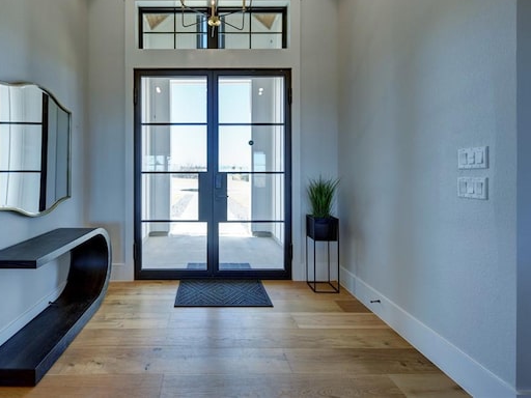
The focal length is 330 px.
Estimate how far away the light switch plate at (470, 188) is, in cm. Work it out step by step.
Edges: (457, 188), (488, 188)
Actual span ≈ 17.2 cm
Span in pixels = 488 − 457 = 31 px
Depth = focal length × actual span ÷ span in pixels = 330 × 17.2 ÷ 31 = 183.1 cm
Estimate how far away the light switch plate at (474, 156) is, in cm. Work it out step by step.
Edges: (457, 158), (488, 158)
Actual span ≈ 17.2 cm
Span in pixels = 488 − 457 = 31 px
Depth = focal length × actual span ÷ span in pixels = 330 × 17.2 ÷ 31 = 183.1 cm
